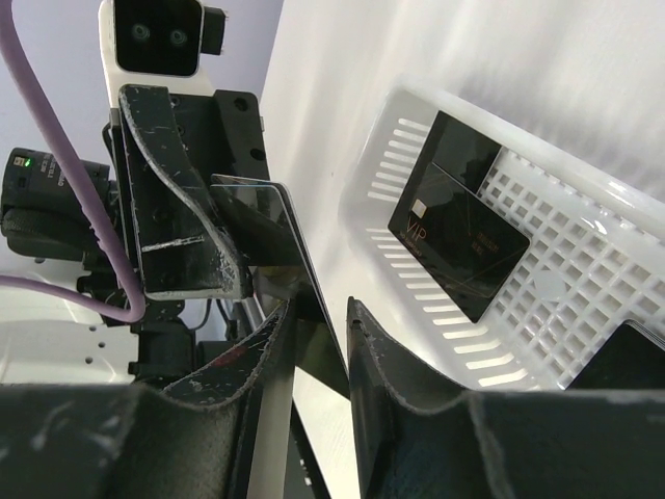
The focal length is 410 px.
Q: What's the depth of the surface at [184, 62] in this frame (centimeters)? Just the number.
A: 20.0
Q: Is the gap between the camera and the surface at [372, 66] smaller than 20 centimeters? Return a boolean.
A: false
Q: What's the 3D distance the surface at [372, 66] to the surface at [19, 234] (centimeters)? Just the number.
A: 28.2
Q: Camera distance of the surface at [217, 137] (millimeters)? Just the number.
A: 201
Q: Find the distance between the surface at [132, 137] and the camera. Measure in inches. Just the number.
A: 6.6
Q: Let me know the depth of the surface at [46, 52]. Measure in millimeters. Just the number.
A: 542
